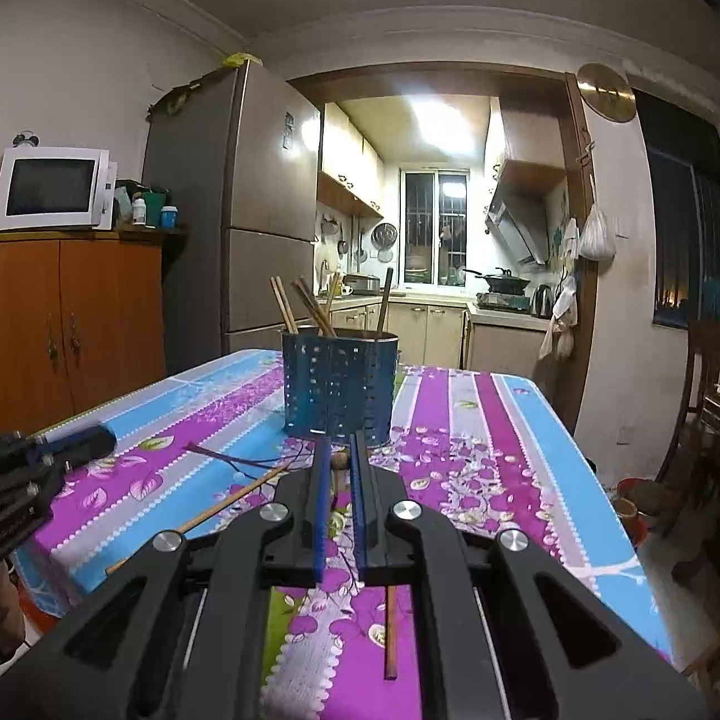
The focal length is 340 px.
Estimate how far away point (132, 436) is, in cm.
41.2
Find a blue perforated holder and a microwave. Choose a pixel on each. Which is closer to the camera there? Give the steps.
Blue perforated holder: at (337, 383), depth ≈ 41.5 cm
Microwave: at (82, 176), depth ≈ 65.1 cm
Compare the depths: 41.5 < 65.1
Closer: blue perforated holder
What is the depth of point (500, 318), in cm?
164.2
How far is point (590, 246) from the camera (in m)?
1.119
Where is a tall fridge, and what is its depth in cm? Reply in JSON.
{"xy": [234, 143], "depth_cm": 94.6}
